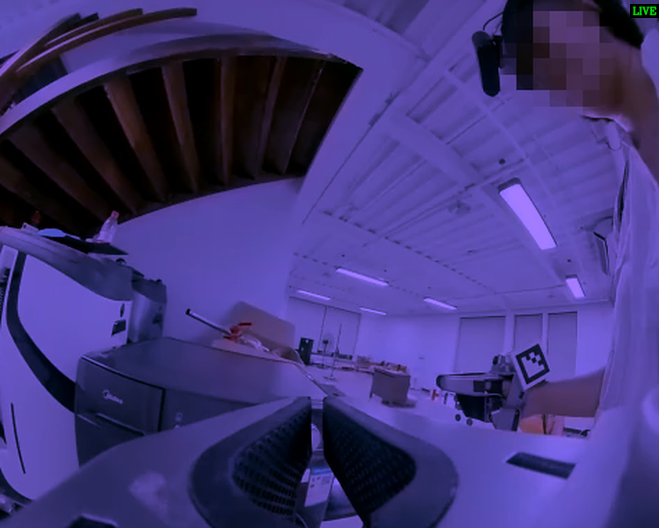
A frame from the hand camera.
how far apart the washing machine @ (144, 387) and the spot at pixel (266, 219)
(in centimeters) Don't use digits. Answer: one hundred eighty centimetres
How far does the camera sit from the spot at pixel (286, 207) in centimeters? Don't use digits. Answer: two hundred four centimetres
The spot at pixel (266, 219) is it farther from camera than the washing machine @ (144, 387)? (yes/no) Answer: yes
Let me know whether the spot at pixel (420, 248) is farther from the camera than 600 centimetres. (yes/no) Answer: no
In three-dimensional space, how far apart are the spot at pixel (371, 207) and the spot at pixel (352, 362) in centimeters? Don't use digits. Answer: four hundred seventeen centimetres
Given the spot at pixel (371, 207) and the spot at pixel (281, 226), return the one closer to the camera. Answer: the spot at pixel (281, 226)
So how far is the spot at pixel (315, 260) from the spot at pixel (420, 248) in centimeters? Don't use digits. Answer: two hundred eight centimetres
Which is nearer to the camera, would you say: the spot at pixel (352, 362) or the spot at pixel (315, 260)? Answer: the spot at pixel (315, 260)
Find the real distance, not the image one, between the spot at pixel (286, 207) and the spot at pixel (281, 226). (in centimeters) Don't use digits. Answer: twenty-one centimetres
